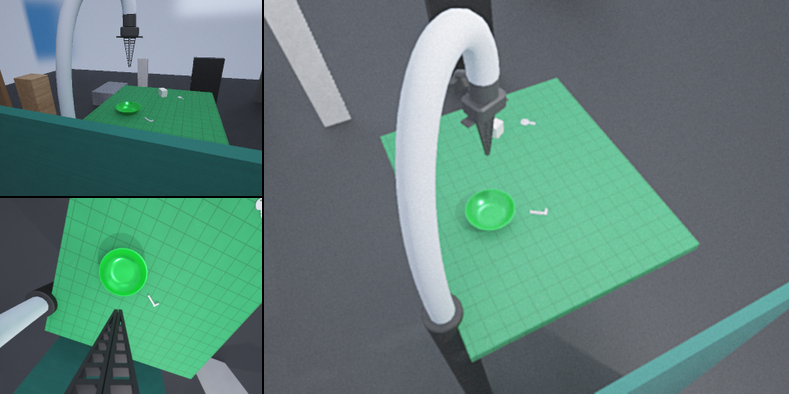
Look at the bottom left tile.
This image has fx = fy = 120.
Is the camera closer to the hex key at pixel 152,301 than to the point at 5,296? yes
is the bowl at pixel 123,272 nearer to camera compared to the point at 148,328 yes
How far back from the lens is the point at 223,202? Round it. I'd estimate 29 centimeters.
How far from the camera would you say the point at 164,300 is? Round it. I'd estimate 38 centimeters.
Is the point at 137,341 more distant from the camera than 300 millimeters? yes
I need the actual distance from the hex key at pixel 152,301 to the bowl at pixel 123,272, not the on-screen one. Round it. About 13 centimeters.
